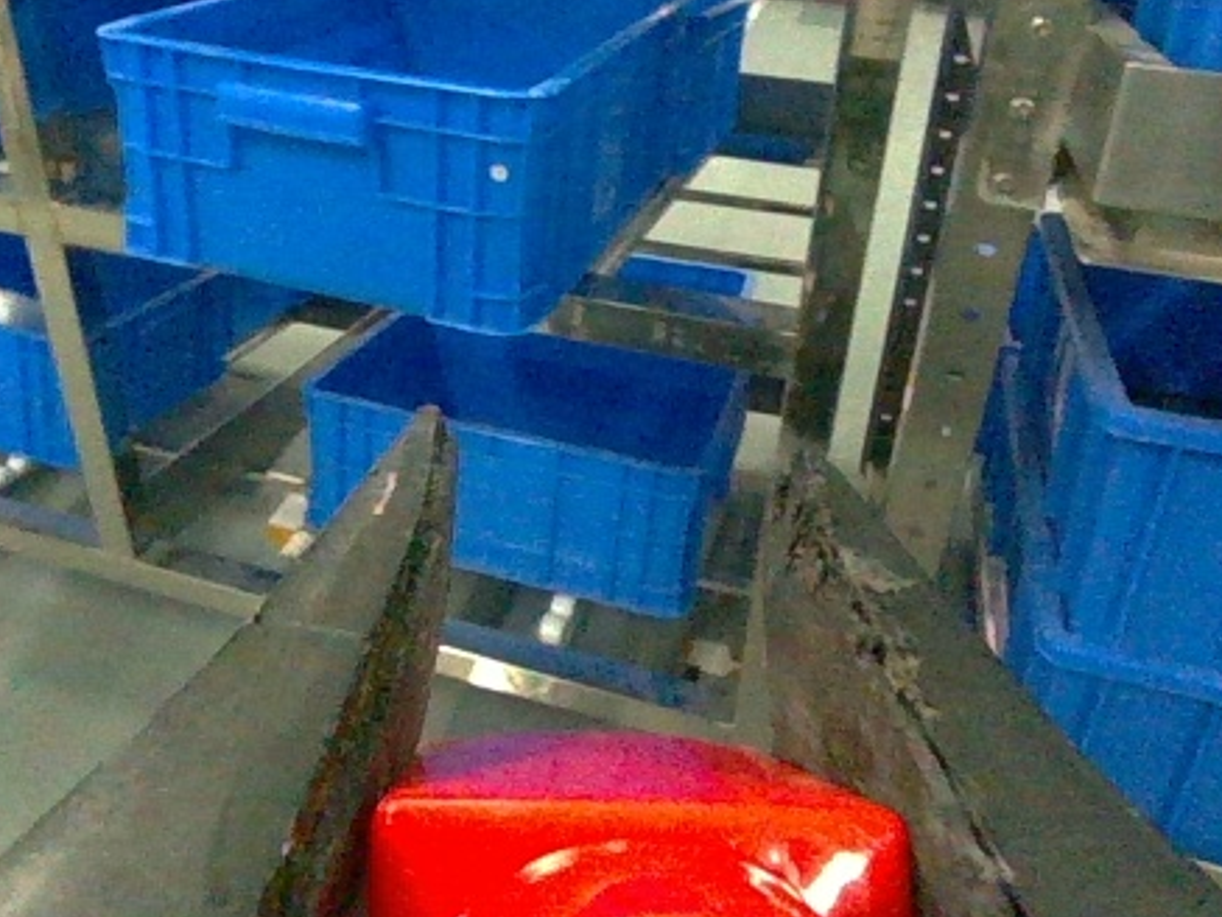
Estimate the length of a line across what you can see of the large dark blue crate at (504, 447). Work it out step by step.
Actual span ~ 42.1 cm
Endpoints: (308, 400), (716, 499)
Span in pixels = sqrt((716 - 308)**2 + (499 - 400)**2) = 420 px
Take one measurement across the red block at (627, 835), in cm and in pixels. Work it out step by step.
Actual span ~ 3.2 cm
Endpoints: (373, 835), (904, 835)
Span in pixels = 904 - 373 = 531 px
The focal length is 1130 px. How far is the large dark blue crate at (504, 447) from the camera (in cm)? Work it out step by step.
Distance = focal length * actual span / span in pixels = 1130 * 42.1 / 420 = 113.3 cm
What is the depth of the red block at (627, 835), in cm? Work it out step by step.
Distance = focal length * actual span / span in pixels = 1130 * 3.2 / 531 = 6.8 cm
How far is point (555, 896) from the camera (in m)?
0.063
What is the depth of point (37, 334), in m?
1.232
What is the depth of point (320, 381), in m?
1.179
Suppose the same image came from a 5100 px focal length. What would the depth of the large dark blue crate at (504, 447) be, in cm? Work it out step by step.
Distance = focal length * actual span / span in pixels = 5100 * 42.1 / 420 = 511.2 cm
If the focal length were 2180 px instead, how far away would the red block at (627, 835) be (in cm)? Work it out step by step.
Distance = focal length * actual span / span in pixels = 2180 * 3.2 / 531 = 13.1 cm
